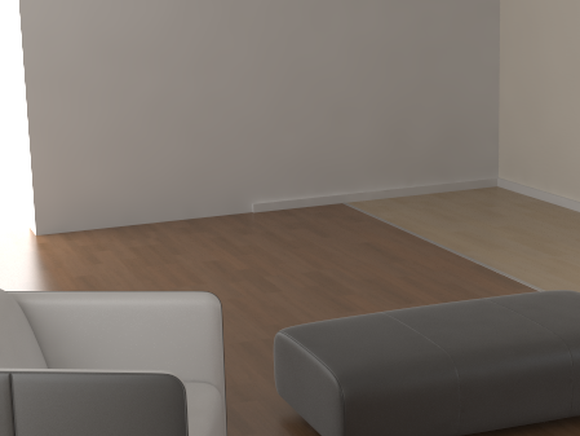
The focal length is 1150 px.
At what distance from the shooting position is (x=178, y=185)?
7.66 m

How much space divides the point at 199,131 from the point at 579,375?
4044mm

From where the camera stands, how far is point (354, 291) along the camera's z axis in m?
5.94

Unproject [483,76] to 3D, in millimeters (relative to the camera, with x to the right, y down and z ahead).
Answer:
(1371, -1005, 8336)

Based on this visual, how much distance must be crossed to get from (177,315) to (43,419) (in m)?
0.75

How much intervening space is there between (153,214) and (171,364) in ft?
13.3

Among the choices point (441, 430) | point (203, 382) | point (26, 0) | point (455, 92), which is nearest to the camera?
point (203, 382)

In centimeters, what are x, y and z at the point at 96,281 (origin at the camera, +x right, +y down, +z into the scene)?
(-107, 35, 624)

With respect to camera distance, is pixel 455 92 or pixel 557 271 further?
pixel 455 92

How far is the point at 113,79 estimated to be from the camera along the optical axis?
7353 millimetres

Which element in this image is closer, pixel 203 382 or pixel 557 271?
pixel 203 382

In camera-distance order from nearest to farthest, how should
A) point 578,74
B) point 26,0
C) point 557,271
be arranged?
point 557,271
point 26,0
point 578,74

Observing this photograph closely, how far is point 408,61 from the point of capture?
26.6ft

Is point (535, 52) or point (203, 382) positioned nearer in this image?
point (203, 382)

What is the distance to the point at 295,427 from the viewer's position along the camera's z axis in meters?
4.23

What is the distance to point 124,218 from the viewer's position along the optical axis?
24.8 feet

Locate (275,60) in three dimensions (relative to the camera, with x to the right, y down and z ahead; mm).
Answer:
(-99, -1062, 7736)

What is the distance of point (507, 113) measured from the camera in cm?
834

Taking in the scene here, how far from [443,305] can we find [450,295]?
4.46 feet

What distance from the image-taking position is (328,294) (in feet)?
19.4

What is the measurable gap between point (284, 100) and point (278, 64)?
0.25m

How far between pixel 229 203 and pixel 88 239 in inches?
42.7

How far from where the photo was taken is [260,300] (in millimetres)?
5819
